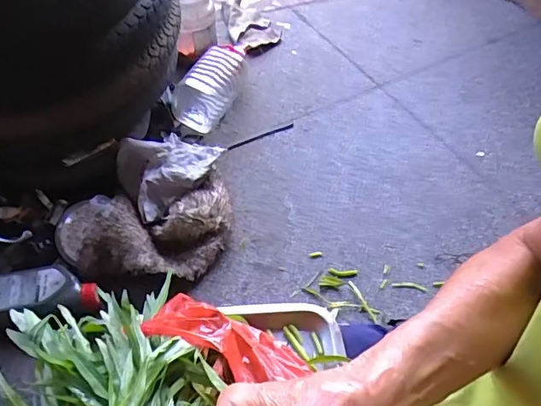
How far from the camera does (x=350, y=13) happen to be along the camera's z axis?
1445mm

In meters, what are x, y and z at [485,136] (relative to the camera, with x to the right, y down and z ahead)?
(0.485, -0.150, 1.120)

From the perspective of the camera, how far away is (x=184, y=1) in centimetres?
118.3

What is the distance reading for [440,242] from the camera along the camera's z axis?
94.4cm

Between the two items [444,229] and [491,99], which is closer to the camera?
[444,229]

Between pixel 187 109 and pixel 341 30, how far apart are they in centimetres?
55.1

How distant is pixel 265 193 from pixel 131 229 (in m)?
0.30

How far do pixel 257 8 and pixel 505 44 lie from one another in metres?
0.68

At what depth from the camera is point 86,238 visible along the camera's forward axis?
86.9 centimetres

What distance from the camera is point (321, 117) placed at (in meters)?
1.17

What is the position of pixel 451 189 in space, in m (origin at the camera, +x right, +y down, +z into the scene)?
(0.378, -0.028, 1.033)

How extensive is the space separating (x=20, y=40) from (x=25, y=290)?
0.42m

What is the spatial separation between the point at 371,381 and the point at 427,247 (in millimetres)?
725

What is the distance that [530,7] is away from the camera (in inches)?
53.42

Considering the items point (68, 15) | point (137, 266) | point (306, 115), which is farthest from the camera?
point (306, 115)

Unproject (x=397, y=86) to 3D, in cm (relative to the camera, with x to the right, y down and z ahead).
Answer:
(31.9, -29.5, 123.2)

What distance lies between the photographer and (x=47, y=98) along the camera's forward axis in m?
0.79

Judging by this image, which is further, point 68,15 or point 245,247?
point 245,247

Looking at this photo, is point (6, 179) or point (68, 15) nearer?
point (68, 15)

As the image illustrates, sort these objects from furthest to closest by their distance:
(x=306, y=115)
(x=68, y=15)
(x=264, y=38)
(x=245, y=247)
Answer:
1. (x=264, y=38)
2. (x=306, y=115)
3. (x=245, y=247)
4. (x=68, y=15)

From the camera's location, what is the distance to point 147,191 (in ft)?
2.96

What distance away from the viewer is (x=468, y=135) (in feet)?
3.69

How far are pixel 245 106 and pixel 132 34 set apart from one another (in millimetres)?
416
